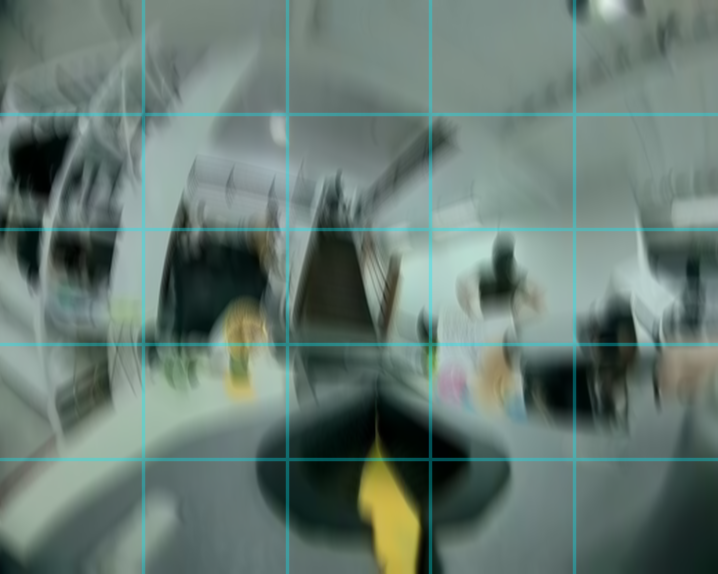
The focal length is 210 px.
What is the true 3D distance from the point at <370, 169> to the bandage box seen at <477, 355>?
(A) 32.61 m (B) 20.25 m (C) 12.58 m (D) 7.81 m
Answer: (D)
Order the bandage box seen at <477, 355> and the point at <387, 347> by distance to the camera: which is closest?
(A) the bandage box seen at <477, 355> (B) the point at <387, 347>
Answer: (A)
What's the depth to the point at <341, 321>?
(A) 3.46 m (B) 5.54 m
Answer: (A)
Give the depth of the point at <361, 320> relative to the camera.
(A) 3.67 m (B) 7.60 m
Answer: (A)
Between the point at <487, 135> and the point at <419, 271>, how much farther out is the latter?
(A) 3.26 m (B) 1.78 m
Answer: (A)
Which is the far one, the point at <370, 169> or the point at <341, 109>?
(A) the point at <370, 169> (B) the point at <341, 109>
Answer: (A)
